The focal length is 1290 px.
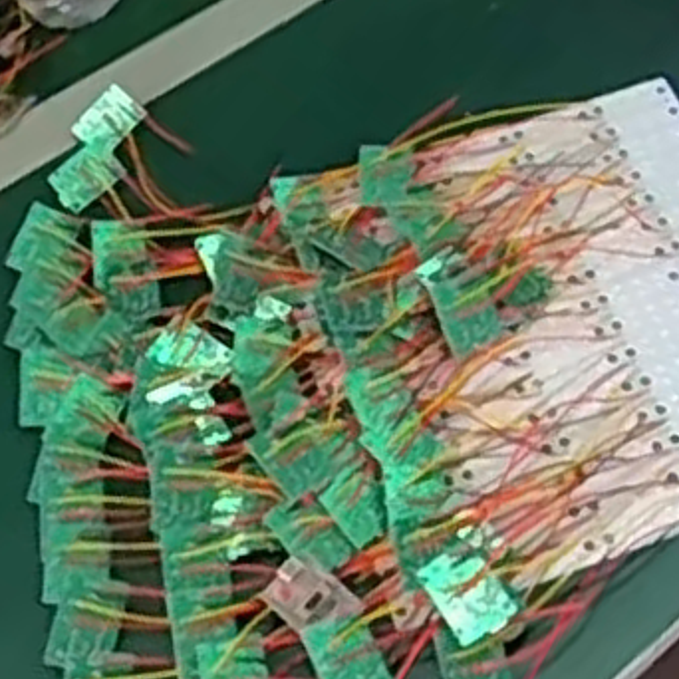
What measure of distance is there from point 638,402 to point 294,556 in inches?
6.60

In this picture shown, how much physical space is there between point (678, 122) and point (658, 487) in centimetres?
21.4

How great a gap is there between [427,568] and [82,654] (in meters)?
0.141

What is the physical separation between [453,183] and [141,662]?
275 mm

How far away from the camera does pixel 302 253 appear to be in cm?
63.1

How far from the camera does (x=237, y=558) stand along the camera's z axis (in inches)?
22.01

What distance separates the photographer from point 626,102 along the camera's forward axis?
0.681 m

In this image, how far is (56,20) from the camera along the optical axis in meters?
0.785

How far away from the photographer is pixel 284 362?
603 mm

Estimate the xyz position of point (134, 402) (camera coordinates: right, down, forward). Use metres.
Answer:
(-0.091, 0.027, 0.595)

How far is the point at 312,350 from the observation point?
613 mm

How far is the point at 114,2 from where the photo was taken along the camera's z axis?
80.4 centimetres

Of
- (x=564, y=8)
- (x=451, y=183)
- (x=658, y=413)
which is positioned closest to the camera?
(x=658, y=413)

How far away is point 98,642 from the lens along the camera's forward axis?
543 mm

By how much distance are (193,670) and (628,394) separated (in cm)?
22.2

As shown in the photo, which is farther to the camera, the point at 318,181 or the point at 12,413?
the point at 318,181

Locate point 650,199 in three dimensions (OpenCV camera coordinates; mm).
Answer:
(158, -71, 647)

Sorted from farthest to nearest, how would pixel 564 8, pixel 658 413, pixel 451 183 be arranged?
1. pixel 564 8
2. pixel 451 183
3. pixel 658 413

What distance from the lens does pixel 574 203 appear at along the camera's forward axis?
2.119 feet

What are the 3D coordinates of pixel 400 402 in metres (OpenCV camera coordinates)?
(0.028, 0.027, 0.591)

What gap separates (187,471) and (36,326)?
120mm

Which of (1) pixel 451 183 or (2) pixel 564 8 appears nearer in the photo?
(1) pixel 451 183
